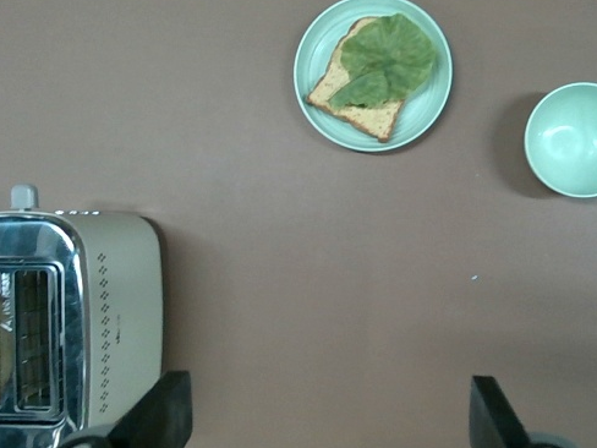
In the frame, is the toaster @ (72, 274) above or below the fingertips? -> Above.
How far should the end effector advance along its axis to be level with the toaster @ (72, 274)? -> 29.9cm.
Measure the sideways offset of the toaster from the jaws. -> 27.4cm to the left.
